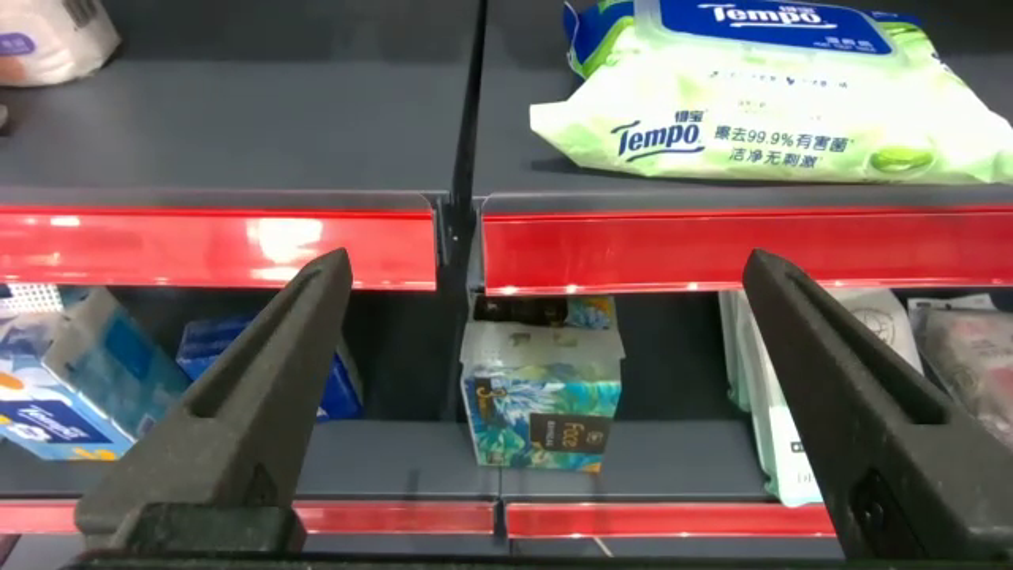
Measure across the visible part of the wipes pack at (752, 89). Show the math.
True size ≈ 16.1 cm
Endpoints: (582, 84), (977, 97)
Apparent size = √((977 − 582)² + (97 − 84)²) = 395 px
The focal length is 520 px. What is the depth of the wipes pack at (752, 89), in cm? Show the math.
Depth = focal length × true size ÷ apparent size = 520 × 16.1 ÷ 395 = 21.2 cm
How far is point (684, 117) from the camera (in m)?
0.224
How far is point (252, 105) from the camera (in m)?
0.300
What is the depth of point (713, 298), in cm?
71.4
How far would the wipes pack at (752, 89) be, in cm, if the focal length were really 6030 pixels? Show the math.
Depth = focal length × true size ÷ apparent size = 6030 × 16.1 ÷ 395 = 245.8 cm
